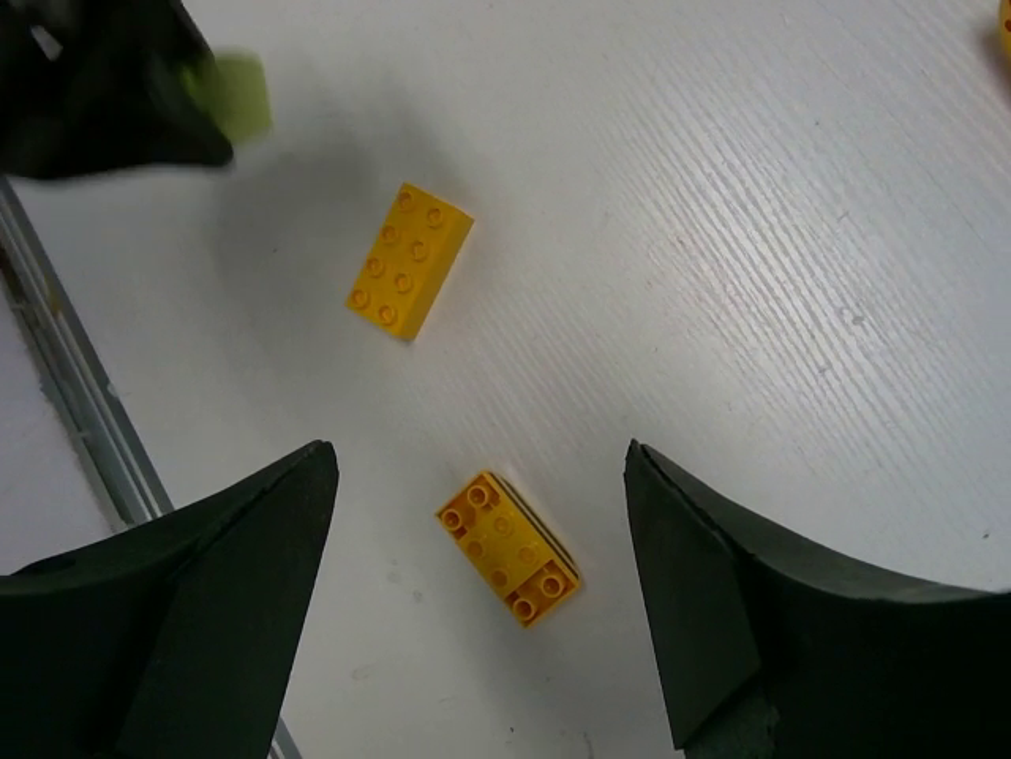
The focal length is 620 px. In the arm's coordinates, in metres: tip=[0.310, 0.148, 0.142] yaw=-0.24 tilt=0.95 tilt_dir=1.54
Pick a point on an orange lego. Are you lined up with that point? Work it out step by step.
Orange lego: at (531, 573)
Where the gripper would land if it went straight down: (577, 437)
Offset right in the image ≈ -0.016 m
Offset up in the image ≈ -0.056 m
Image right, in the arm's axes = (cos(yaw), sin(yaw)) = (cos(-0.24), sin(-0.24)) = (0.971, -0.238)
Image up, in the arm's axes = (-sin(yaw), cos(yaw)) = (0.238, 0.971)
Move = offset right × image right + offset up × image up = -0.016 × (0.971, -0.238) + (-0.056) × (0.238, 0.971) = (-0.029, -0.051) m
Goal = tip + move = (0.310, 0.148) + (-0.029, -0.051) = (0.281, 0.097) m
Length of the move = √((-0.029)² + (-0.051)²) = 0.059 m
Lined up (within 0.02 m)? 0.059 ≥ 0.02, so no
